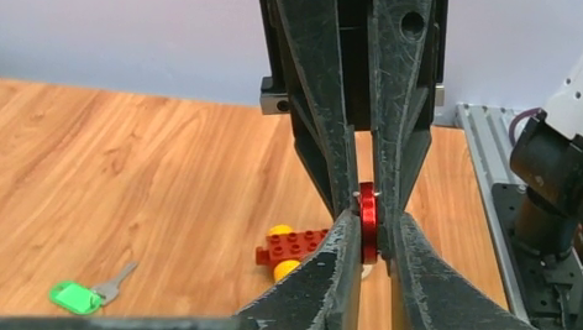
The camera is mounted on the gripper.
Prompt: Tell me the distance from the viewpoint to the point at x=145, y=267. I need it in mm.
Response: 520 mm

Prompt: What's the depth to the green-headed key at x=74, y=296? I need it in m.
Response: 0.488 m

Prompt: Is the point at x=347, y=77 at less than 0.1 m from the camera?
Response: nope

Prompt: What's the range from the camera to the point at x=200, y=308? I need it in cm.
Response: 48.2 cm

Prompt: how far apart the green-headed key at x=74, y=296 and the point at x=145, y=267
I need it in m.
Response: 0.061 m

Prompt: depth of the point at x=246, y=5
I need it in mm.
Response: 760 mm

